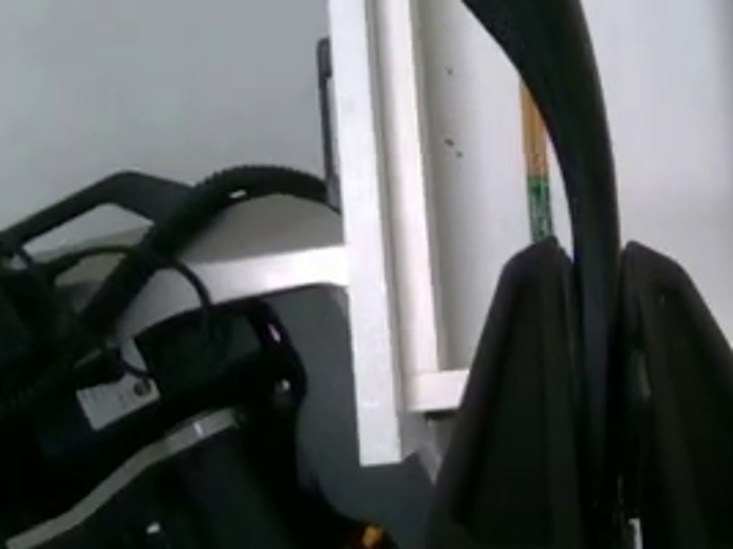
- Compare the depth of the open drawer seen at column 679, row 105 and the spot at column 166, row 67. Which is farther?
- The spot at column 166, row 67.
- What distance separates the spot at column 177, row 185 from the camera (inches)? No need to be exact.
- 30 in.
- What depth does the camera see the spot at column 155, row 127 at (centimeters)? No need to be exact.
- 99 cm.
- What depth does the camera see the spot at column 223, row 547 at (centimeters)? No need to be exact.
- 73 cm.
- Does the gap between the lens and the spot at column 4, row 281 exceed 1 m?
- No.
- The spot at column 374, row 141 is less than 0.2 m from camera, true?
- No.
